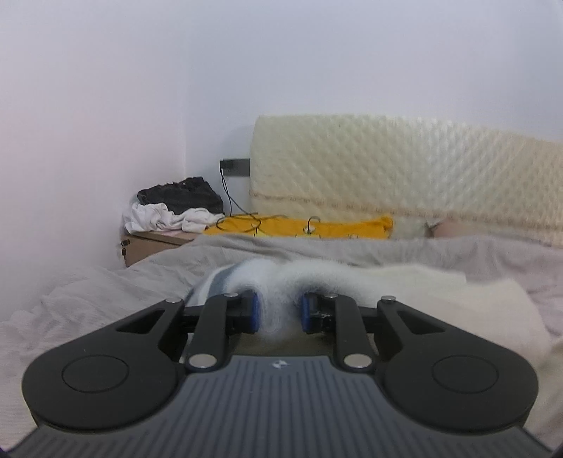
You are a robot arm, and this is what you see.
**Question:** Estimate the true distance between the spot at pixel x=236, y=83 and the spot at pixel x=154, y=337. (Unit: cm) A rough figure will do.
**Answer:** About 131 centimetres, straight-line.

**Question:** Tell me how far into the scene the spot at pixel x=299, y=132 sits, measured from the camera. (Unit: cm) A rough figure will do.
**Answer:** Maybe 101 centimetres.

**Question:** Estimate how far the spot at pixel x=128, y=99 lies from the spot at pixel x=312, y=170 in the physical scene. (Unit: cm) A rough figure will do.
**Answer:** Around 86 centimetres, point to point.

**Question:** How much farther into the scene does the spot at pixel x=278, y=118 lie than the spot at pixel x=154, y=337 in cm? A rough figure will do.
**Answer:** It's 98 centimetres deeper.

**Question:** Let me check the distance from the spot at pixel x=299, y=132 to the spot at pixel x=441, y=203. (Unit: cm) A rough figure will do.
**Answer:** I'd say 62 centimetres.

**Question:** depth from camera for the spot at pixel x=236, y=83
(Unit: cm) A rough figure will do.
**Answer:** Roughly 115 centimetres.

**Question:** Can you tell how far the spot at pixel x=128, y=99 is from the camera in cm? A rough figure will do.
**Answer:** Roughly 92 centimetres.

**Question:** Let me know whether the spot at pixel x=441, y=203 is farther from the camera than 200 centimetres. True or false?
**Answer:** False

